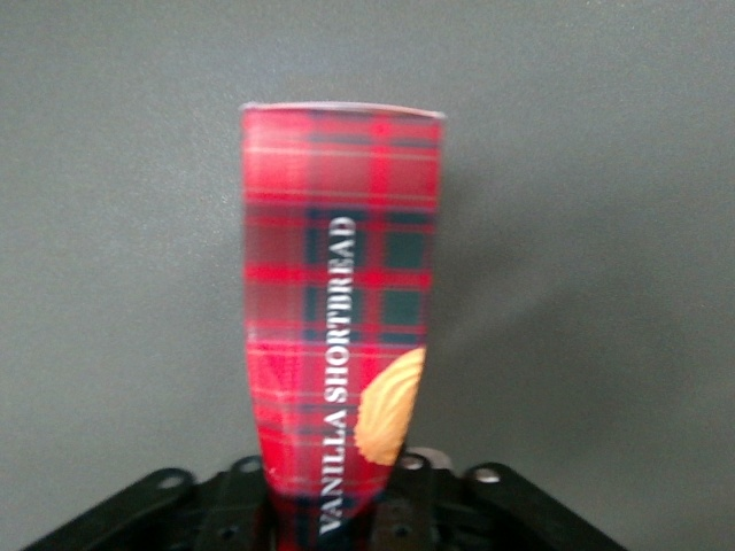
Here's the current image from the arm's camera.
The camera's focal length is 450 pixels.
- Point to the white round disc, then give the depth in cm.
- no white round disc in this image
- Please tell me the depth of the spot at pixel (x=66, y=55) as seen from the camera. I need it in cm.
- 18.2 centimetres
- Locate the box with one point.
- (x=341, y=346)
